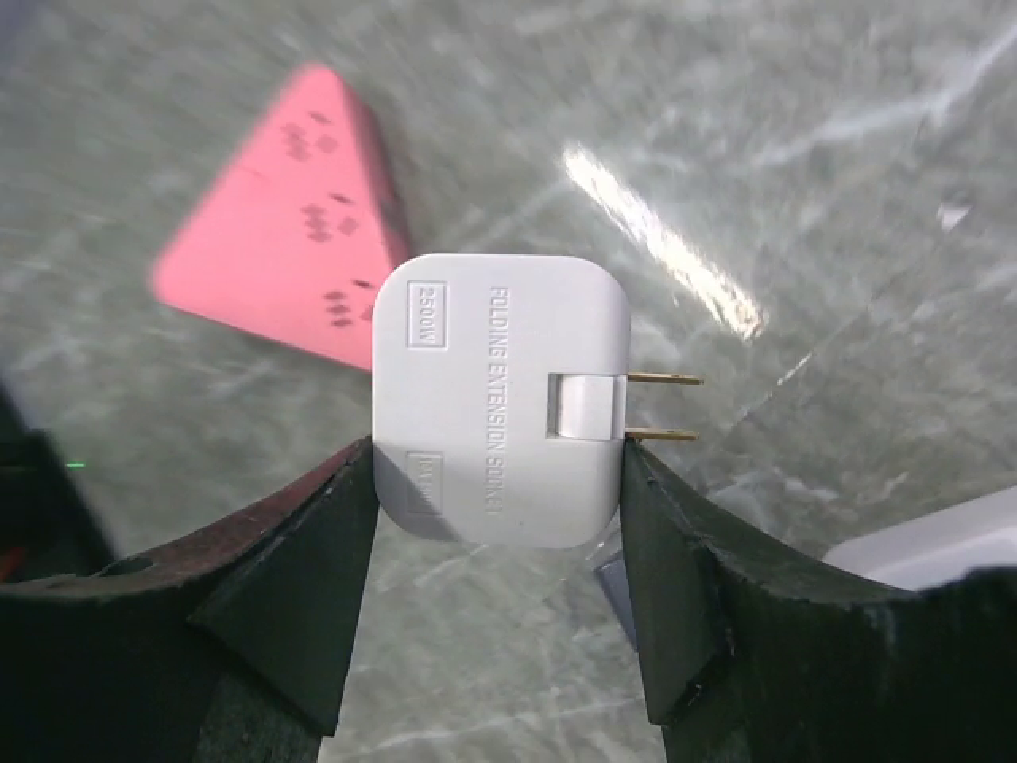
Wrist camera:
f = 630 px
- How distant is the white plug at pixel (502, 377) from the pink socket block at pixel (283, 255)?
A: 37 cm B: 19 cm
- B
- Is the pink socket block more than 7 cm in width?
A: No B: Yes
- B
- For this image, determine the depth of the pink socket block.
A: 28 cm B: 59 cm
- A
